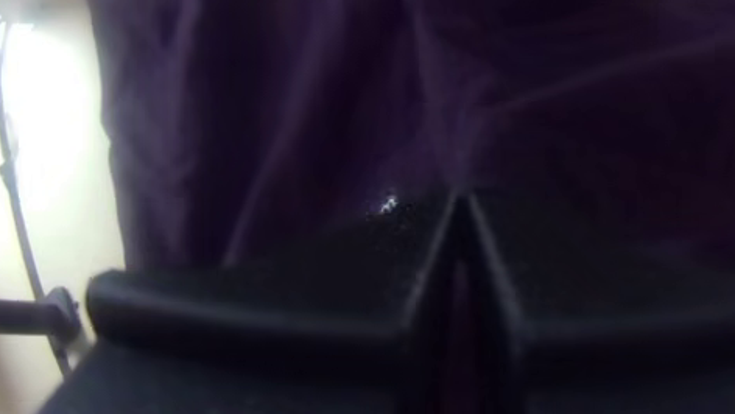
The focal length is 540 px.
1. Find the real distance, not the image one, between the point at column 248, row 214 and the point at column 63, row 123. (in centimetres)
approx 24.5cm
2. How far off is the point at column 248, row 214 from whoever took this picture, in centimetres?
30.4cm from the camera.
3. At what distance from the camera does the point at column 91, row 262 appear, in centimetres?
Roughly 38.6cm.
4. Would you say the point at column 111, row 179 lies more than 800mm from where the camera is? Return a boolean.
false
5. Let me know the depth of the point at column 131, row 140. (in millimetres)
354mm from the camera.
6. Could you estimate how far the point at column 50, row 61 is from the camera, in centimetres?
The point at column 50, row 61 sits about 44.4cm away.
